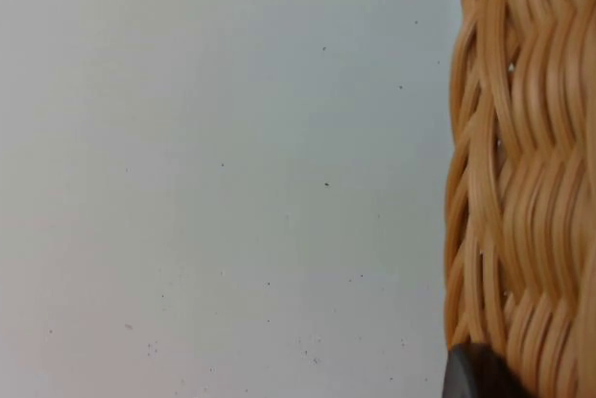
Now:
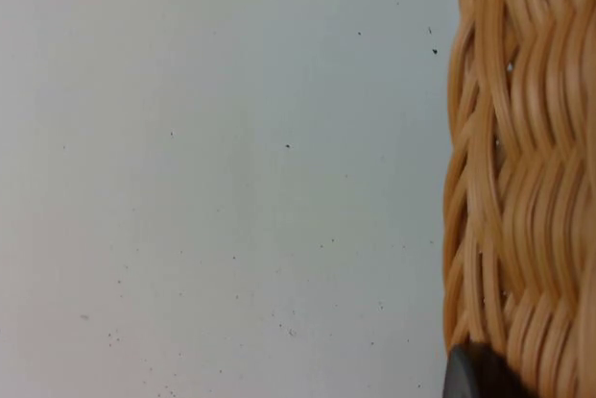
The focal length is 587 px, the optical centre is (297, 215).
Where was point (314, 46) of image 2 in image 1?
[356, 93]
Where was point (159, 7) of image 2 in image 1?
[219, 49]
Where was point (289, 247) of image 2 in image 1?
[319, 277]
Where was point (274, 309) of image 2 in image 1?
[300, 335]
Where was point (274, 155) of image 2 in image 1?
[311, 190]
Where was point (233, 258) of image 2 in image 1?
[267, 283]
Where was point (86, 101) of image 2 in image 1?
[147, 129]
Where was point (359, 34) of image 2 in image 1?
[398, 84]
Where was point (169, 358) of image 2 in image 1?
[200, 373]
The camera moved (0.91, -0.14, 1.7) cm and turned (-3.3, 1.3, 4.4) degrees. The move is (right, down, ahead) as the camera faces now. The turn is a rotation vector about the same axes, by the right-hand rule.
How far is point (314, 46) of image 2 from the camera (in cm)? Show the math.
In image 1: (356, 93)
Lens distortion: small
Corrected for the turn = (356, 93) rotated by (3.3, -1.3, -4.4) degrees = (332, 54)
Disparity in x = 332 - 314 = 18 px
Pixels from centre = 332 - 297 = 35 px
Depth = (focal length · move right - pixels from centre · move ahead) / disparity = (587 · 0.91 - 35 · 1.7) / 18 = (534.17 - 59.5) / 18 = 474.67 / 18 = 26.4 cm
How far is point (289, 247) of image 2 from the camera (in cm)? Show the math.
In image 1: (319, 277)
Lens distortion: small
Corrected for the turn = (319, 277) rotated by (3.3, -1.3, -4.4) degrees = (309, 242)
Disparity in x = 309 - 289 = 20 px
Pixels from centre = 309 - 297 = 12 px
Depth = (focal length · move right - pixels from centre · move ahead) / disparity = (587 · 0.91 - 12 · 1.7) / 20 = (534.17 - 20.4) / 20 = 513.77 / 20 = 25.7 cm
